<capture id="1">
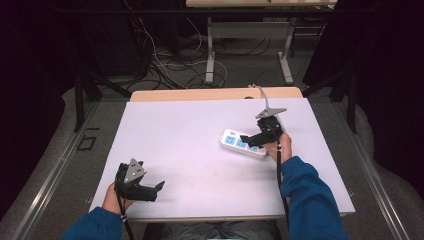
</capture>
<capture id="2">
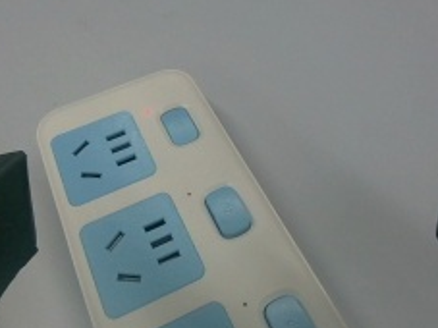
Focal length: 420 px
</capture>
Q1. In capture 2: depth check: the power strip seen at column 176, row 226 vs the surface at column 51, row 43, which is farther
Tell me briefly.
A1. The surface at column 51, row 43.

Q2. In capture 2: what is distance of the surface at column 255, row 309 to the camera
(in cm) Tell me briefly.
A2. Depth: 13.1 centimetres.

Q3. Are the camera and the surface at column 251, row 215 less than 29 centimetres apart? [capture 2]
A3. Yep.

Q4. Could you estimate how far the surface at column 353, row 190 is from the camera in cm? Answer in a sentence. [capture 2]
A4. The depth is 18.6 centimetres.

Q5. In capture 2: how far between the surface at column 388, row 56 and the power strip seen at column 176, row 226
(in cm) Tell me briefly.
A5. Straight line: 15.5 centimetres.

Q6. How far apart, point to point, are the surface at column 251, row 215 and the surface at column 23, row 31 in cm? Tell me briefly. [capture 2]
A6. Looks like 18.3 centimetres.

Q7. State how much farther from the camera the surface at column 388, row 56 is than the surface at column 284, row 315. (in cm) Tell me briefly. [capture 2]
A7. Around 9.7 centimetres, I think.

